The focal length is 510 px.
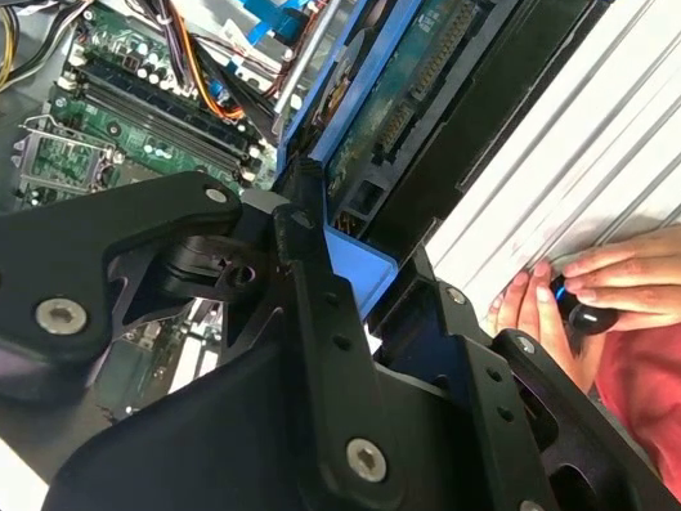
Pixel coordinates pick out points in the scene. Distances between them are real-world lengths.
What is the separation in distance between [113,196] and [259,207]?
0.036 m

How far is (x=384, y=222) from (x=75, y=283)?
7.9 centimetres

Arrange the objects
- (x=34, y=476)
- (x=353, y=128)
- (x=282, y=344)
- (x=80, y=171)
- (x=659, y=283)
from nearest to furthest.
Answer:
(x=34, y=476)
(x=282, y=344)
(x=353, y=128)
(x=80, y=171)
(x=659, y=283)

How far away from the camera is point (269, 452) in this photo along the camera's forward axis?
69mm

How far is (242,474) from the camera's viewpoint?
2.54 inches

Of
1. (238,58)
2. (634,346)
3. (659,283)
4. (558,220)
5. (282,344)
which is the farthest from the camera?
(634,346)

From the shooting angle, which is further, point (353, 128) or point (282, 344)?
point (353, 128)

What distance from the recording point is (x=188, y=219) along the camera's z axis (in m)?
0.099

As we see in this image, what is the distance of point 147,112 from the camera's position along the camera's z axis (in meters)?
0.383

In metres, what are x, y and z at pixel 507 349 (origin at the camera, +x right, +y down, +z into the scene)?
(0.039, 0.022, 0.122)

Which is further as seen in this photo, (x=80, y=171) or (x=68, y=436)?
(x=80, y=171)

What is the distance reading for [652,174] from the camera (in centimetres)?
45.7

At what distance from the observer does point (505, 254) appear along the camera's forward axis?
495mm

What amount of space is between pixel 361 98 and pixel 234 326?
0.240ft

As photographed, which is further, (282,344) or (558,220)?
(558,220)

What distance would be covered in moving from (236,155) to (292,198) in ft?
0.939

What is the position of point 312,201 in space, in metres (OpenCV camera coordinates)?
(-0.007, -0.014, 0.130)

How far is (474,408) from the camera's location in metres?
0.087

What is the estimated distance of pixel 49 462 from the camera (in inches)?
2.40

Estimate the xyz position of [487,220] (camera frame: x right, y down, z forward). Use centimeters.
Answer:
(13.5, -3.2, 47.5)

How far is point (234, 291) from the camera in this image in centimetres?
11.3

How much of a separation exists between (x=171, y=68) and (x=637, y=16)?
34.8cm

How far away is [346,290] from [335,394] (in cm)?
2.8
